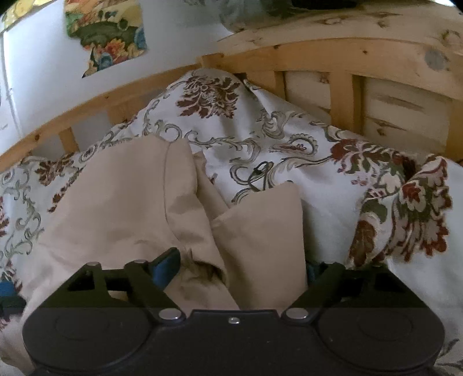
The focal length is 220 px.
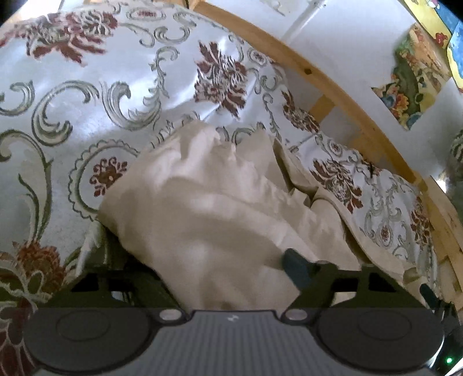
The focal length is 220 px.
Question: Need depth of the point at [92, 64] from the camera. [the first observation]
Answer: 0.503 meters or so.

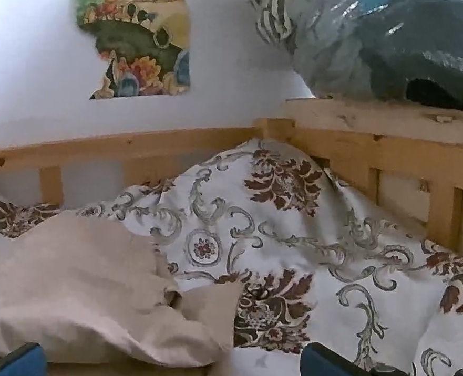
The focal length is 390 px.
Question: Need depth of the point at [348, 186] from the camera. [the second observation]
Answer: The camera is 0.450 meters from the point at [348, 186].

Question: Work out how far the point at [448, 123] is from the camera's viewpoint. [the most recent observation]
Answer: I'd estimate 0.522 meters.

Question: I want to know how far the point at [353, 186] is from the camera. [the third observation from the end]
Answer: It's about 0.149 meters away.

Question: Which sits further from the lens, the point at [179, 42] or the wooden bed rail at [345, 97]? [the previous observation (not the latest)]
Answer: The wooden bed rail at [345, 97].

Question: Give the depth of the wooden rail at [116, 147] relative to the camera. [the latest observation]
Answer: It's roughly 0.841 meters from the lens.

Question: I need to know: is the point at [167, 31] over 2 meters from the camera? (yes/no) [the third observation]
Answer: no

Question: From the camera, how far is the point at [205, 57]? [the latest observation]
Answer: Roughly 0.949 meters.

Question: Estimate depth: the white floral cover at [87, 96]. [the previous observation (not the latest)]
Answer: Close to 0.143 meters.

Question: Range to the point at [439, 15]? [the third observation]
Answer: Estimated at 0.448 meters.

